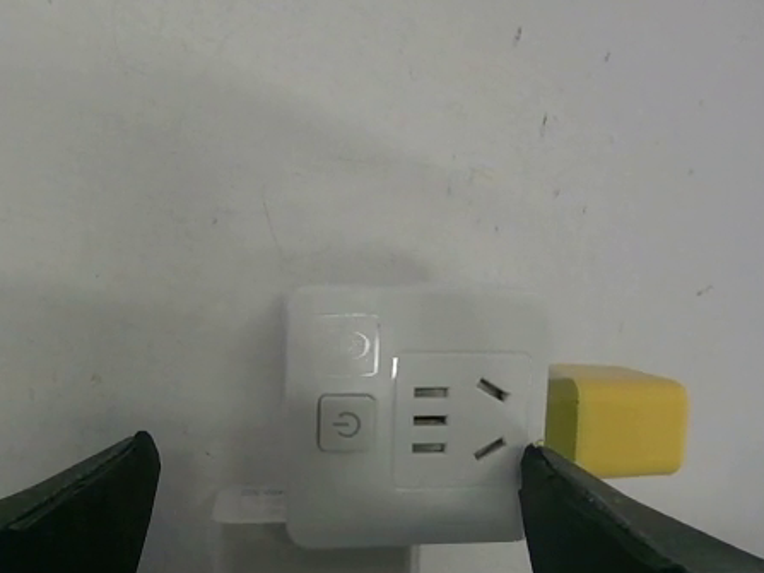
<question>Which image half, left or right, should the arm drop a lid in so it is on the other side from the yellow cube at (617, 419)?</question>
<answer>left</answer>
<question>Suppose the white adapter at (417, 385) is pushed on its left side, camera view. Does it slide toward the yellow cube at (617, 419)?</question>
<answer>yes</answer>
